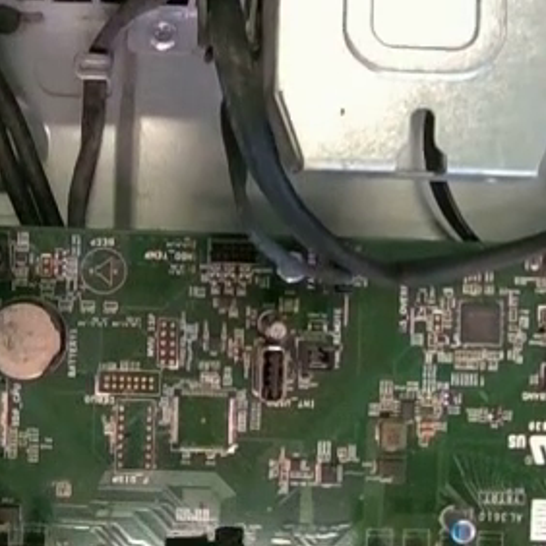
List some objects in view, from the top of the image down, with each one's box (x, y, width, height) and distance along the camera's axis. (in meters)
1. black cable: [219, 106, 133, 179], 0.155 m
2. black cable: [428, 180, 52, 62], 0.211 m

